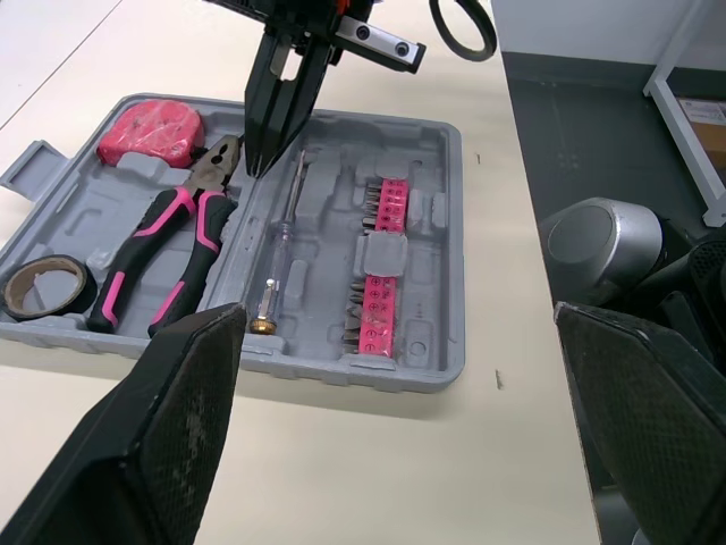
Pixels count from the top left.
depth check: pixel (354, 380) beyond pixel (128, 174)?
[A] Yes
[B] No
[B] No
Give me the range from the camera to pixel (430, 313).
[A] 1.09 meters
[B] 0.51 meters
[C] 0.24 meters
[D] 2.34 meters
[C] 0.24 meters
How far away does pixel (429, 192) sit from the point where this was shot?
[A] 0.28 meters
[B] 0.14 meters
[A] 0.28 meters
